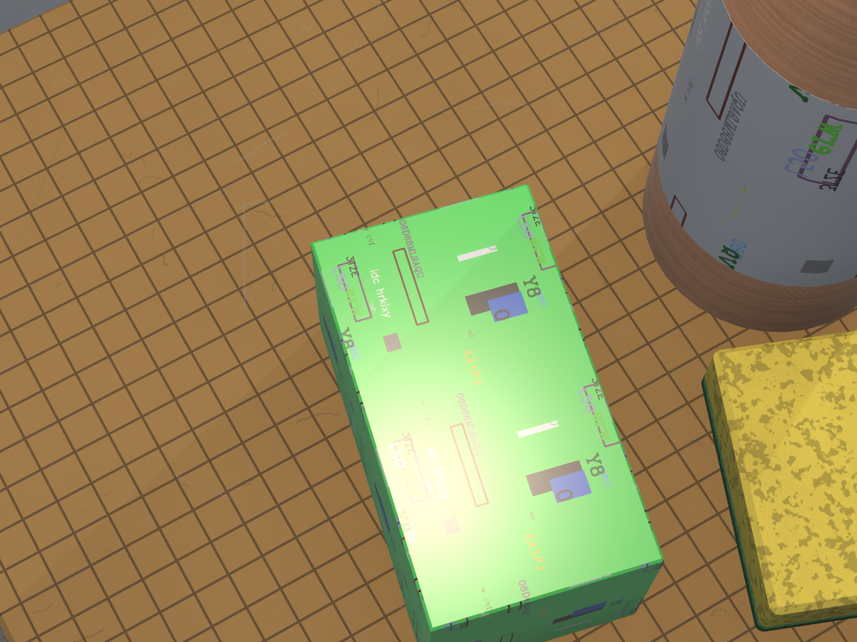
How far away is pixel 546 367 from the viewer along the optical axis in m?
0.522

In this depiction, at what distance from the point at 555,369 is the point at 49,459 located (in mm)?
175

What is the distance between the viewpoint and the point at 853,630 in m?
0.566

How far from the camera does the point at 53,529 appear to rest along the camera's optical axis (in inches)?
22.63

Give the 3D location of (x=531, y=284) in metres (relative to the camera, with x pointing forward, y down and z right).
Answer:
(0.531, -0.011, 0.031)

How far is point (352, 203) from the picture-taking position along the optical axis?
2.030 ft

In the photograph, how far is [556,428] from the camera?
1.689 feet

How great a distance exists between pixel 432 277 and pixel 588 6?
0.541 ft

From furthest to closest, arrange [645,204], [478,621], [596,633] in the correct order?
[645,204] → [596,633] → [478,621]

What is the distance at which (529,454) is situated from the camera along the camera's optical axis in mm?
512

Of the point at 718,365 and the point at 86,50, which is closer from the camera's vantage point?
the point at 718,365

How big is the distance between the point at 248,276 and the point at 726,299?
0.527ft

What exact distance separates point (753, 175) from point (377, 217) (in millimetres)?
153

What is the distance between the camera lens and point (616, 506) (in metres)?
0.506

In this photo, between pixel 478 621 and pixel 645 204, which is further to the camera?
pixel 645 204

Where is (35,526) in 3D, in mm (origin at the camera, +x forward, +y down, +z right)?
(575, 66, -126)

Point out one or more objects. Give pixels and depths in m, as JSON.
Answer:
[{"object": "box", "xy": [483, 425], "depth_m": 0.515}]

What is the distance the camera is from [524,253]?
21.05 inches
